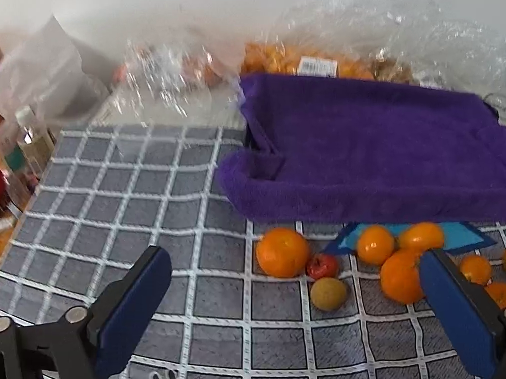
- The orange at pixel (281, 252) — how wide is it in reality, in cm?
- 3.9 cm.
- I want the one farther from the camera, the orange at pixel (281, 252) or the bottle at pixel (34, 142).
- The bottle.
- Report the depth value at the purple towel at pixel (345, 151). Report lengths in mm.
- 336 mm.
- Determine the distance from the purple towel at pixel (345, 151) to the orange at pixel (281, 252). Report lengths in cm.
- 15.8 cm.
